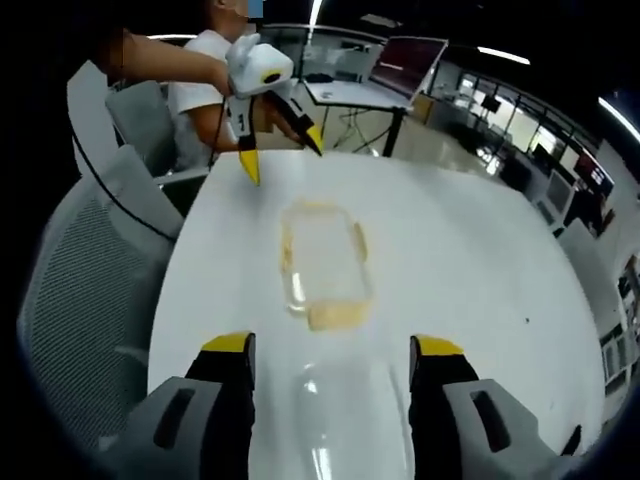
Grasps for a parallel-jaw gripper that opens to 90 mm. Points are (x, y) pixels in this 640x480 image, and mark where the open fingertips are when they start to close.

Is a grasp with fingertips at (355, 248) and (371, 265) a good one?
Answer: No

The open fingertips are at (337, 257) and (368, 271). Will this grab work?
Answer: No

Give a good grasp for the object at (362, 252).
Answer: [[355, 230], [363, 267]]

